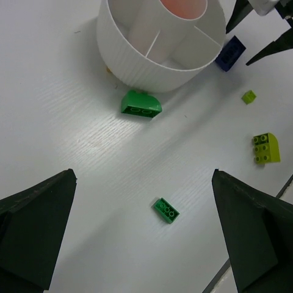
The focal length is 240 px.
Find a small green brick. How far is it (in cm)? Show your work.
Pixel: (166, 209)
Opposite edges: (156, 200), (174, 219)
Span in the image = √((174 - 156)² + (219 - 200)²) = 26 px
Real span ≈ 3.6 cm
Depth = focal length × real span / span in the image = 240 × 3.6 / 26 = 33.2 cm
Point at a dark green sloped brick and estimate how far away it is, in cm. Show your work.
Pixel: (141, 104)
Opposite edges: (121, 100), (161, 107)
Span in the image = √((161 - 121)² + (107 - 100)²) = 41 px
Real span ≈ 5.2 cm
Depth = focal length × real span / span in the image = 240 × 5.2 / 41 = 30.4 cm
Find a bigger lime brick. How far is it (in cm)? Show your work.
Pixel: (266, 148)
Opposite edges: (263, 134), (268, 163)
Span in the image = √((268 - 263)² + (163 - 134)²) = 29 px
Real span ≈ 4.7 cm
Depth = focal length × real span / span in the image = 240 × 4.7 / 29 = 38.9 cm
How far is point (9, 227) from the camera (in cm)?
8.2
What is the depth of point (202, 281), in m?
0.324
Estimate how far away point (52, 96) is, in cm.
29.3
